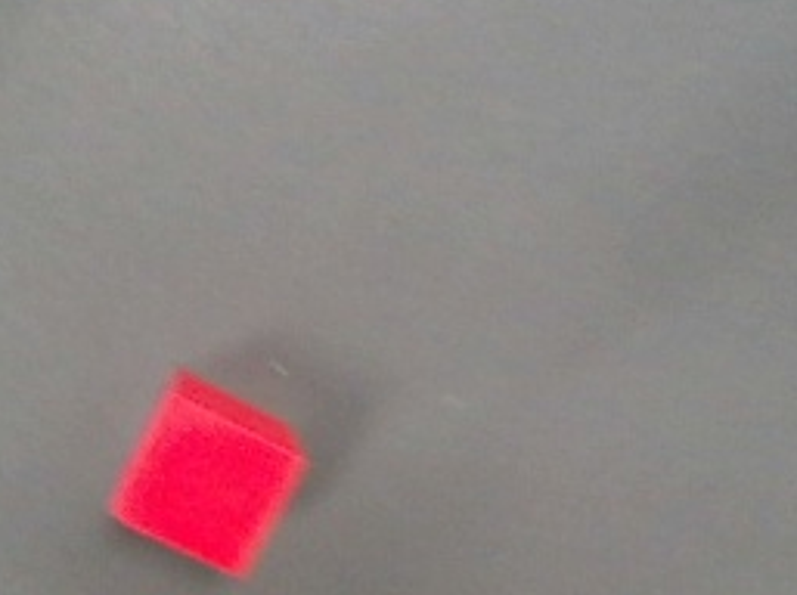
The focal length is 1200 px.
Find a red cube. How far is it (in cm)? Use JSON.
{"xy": [218, 466], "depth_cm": 28.4}
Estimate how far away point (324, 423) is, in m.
0.324
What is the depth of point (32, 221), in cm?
30.5
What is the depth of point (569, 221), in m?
0.320
